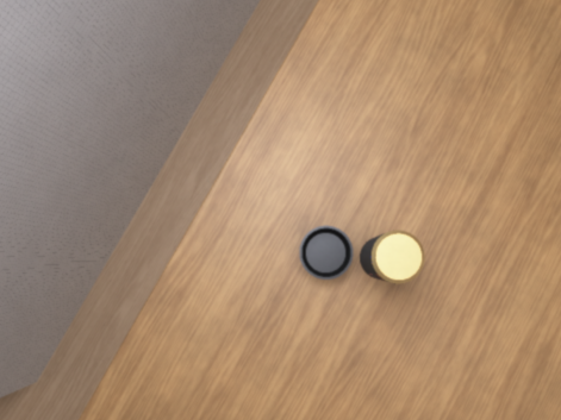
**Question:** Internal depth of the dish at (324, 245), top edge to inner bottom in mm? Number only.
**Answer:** 21

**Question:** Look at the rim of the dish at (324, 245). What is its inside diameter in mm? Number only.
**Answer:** 59

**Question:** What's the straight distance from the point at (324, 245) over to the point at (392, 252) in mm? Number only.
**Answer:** 146

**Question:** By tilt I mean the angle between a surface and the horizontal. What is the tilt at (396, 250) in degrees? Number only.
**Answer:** 0

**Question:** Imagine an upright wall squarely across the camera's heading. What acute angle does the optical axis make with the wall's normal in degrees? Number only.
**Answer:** 83

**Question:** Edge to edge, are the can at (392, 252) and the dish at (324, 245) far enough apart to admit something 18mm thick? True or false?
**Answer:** false

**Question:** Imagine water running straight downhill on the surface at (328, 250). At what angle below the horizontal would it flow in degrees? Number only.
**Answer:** 0

